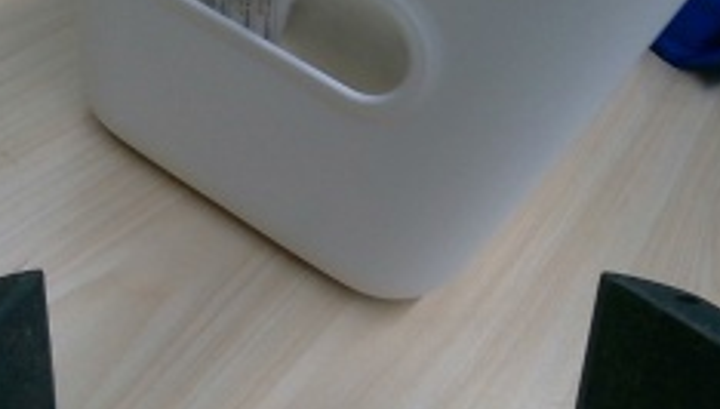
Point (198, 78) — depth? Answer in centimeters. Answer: about 22.1 cm
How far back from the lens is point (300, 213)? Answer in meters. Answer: about 0.231 m
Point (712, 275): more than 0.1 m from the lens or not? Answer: yes
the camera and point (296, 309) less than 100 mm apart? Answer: no
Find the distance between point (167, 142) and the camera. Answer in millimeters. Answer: about 245 mm
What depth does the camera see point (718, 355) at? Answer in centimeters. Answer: about 8.1 cm
